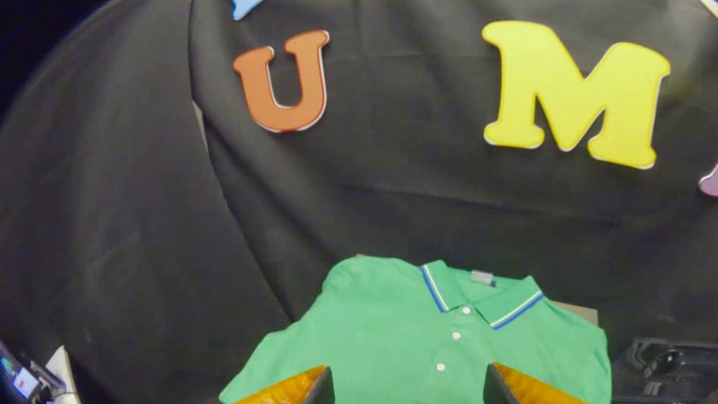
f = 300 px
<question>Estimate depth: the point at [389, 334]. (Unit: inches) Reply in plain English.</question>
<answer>The depth is 11.5in.</answer>
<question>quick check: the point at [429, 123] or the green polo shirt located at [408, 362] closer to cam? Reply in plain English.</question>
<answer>The green polo shirt located at [408, 362], it seems.</answer>
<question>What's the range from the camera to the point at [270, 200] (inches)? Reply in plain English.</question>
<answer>Looks like 37.3in.</answer>
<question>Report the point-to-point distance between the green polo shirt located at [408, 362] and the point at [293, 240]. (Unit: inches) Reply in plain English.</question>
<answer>It's about 31.3in.</answer>
